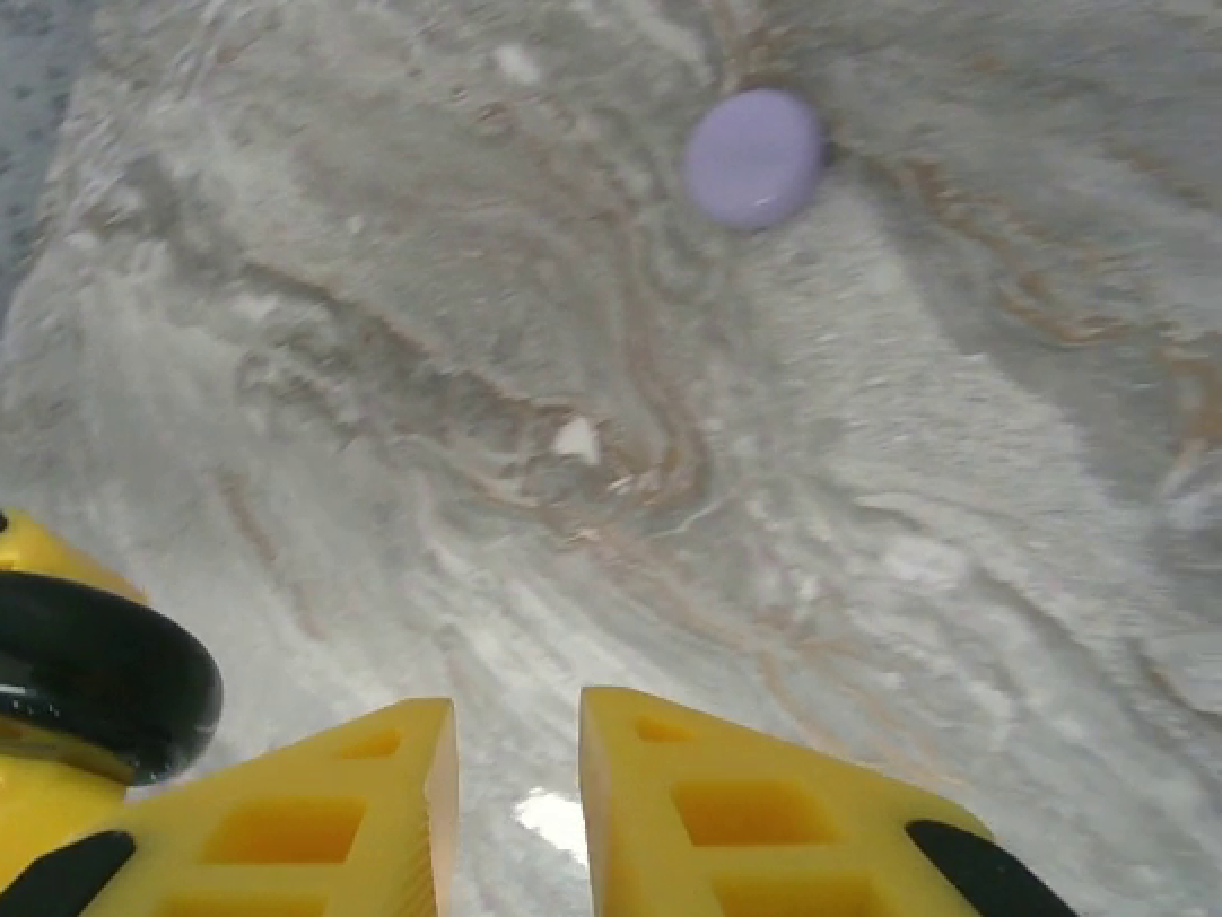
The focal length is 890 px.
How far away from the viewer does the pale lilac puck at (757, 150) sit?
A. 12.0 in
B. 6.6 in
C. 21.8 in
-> A
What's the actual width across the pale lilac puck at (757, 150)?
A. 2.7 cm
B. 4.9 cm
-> B
